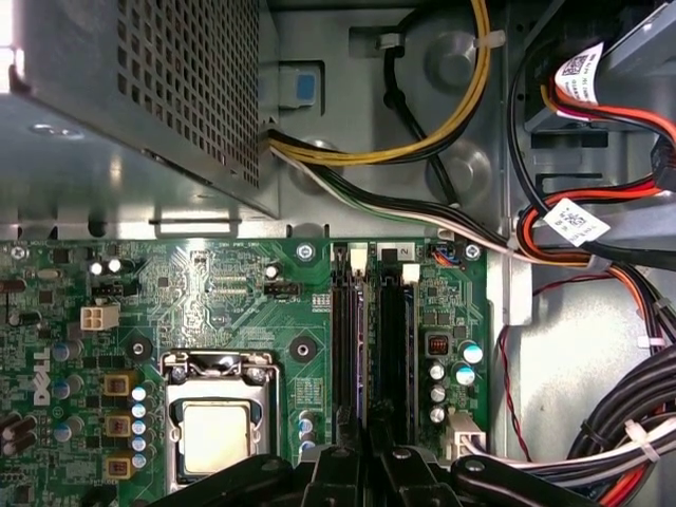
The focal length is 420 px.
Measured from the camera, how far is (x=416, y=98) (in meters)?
0.193

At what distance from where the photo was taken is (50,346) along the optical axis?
0.191m

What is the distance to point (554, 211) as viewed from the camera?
0.113 meters

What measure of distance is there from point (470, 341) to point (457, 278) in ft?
0.090

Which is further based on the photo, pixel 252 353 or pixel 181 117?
pixel 252 353

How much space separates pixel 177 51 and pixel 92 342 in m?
0.153

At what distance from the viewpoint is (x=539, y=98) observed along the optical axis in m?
0.169

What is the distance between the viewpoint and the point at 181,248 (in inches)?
7.42

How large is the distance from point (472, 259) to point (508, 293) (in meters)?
0.025

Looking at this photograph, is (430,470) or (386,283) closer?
(430,470)

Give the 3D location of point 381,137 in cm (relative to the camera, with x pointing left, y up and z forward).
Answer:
(-2.1, 5.6, 19.3)

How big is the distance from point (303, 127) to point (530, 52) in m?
0.103

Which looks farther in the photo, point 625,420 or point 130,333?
point 130,333

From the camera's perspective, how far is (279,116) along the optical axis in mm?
197

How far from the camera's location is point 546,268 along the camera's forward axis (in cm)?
19.1

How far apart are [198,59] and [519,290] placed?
157mm

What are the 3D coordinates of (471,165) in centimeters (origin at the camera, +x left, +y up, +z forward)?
(-6.2, 4.3, 19.1)

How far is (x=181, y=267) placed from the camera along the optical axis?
0.188m

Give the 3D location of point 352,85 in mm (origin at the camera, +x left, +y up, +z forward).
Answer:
(-7, 81, 195)

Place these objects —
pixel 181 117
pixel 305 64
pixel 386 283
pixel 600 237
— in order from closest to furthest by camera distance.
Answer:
pixel 181 117 < pixel 600 237 < pixel 386 283 < pixel 305 64

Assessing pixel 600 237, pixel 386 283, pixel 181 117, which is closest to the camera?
pixel 181 117

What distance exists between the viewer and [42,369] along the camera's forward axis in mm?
191
